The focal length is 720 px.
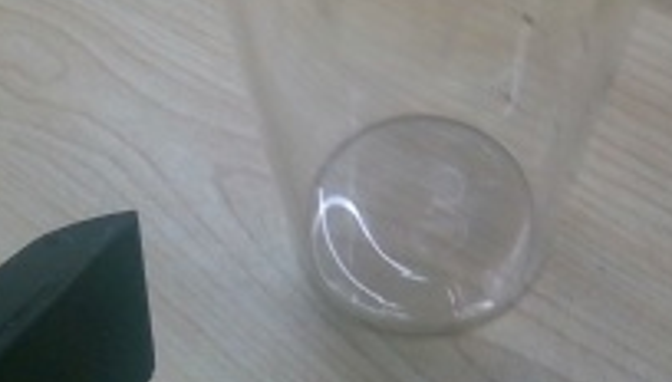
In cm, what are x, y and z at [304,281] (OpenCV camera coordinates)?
(-0.6, 2.0, 15.7)

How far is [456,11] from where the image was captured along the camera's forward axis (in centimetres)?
19.2

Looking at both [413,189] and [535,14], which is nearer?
[413,189]

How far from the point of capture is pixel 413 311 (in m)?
0.150

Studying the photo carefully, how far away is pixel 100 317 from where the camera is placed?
0.271ft

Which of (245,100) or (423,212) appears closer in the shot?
(423,212)

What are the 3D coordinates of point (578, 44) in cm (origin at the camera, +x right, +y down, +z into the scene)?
(6.4, -3.9, 18.3)

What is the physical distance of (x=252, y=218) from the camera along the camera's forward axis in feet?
0.543

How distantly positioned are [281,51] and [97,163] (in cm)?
5.4

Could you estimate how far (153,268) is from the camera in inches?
6.38

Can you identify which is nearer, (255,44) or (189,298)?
(189,298)

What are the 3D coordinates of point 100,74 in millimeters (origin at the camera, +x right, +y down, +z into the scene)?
(-60, -30, 191)

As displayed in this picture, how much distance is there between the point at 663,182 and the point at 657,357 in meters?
0.042

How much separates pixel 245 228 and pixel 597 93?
3.64 inches

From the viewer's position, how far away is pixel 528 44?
0.184 m

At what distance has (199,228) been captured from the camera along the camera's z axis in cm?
16.6

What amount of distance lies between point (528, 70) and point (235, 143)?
7.6cm

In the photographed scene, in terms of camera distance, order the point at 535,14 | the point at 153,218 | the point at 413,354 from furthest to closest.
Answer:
the point at 535,14 > the point at 153,218 > the point at 413,354

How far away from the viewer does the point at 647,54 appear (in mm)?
179

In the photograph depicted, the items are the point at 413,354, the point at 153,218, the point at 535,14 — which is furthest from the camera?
the point at 535,14

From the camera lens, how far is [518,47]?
184 mm

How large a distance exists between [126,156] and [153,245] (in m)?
0.026

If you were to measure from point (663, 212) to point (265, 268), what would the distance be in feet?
0.297
